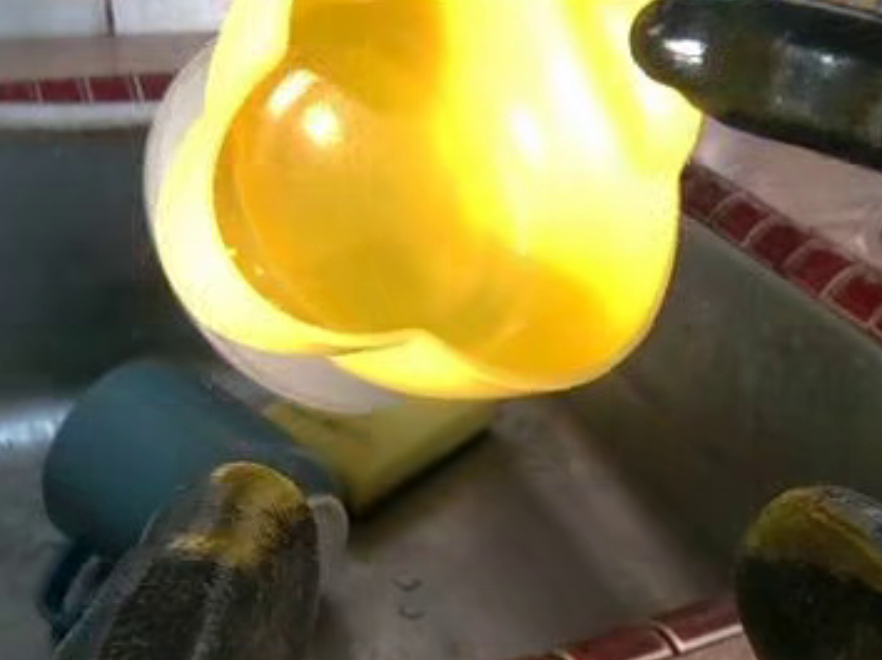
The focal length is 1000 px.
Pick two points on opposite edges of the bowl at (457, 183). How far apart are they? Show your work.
True span: about 11.3 cm
Edge pixels: (221, 24), (653, 315)
Apparent span = sqrt((653 - 221)^2 + (315 - 24)^2) = 521 px
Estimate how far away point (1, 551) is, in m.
0.395
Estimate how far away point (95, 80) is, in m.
0.403
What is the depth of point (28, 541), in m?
0.400
